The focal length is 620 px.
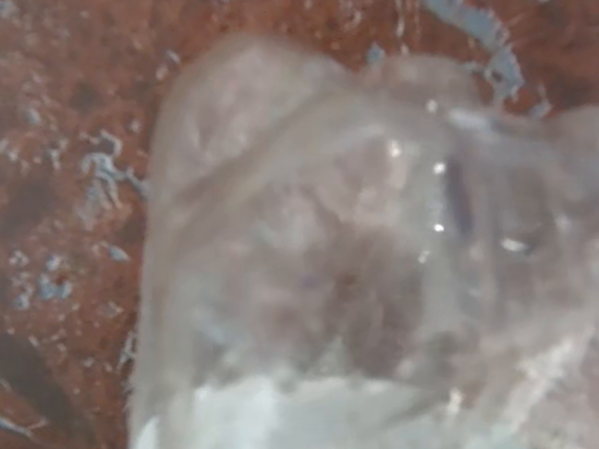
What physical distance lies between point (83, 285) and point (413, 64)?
0.184 ft

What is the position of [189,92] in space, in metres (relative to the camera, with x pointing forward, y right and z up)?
(0.087, -0.014, 0.016)

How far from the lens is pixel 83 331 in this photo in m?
0.10

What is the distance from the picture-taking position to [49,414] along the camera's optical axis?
0.326ft

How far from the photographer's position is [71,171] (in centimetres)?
9.0

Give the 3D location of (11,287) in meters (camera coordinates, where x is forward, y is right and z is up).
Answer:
(0.094, -0.042, -0.009)

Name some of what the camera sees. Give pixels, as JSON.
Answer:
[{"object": "crushed bottle", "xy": [405, 334]}]

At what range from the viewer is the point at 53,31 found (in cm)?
8.6

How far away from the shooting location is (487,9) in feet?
0.28

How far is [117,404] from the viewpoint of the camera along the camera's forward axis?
99mm

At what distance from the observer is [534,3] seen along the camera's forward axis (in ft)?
0.28

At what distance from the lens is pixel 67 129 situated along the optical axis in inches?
3.49

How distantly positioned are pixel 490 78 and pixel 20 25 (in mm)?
62
